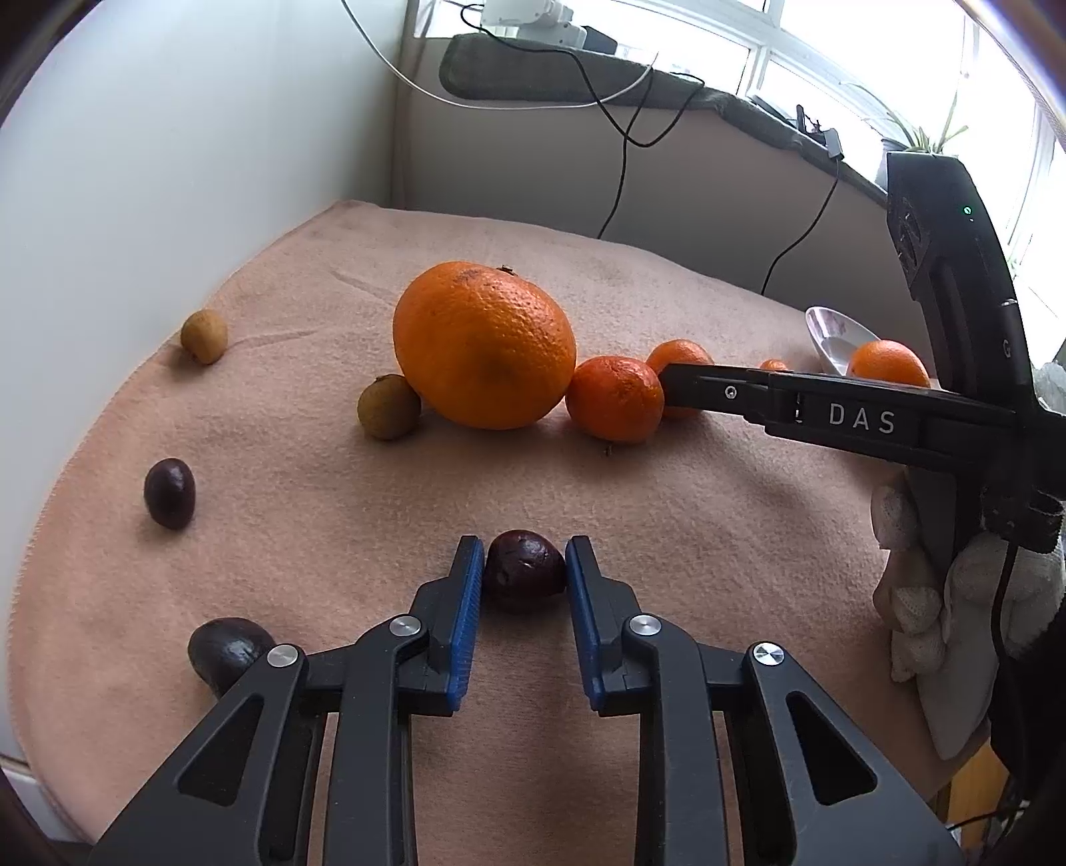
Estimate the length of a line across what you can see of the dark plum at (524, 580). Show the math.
Actual size ≈ 2.5 cm
Opposite edges: (524, 529), (524, 612)
Apparent size = 612 - 529 = 83 px
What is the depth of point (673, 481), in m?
0.16
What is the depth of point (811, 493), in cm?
17.3
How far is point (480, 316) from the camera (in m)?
0.13
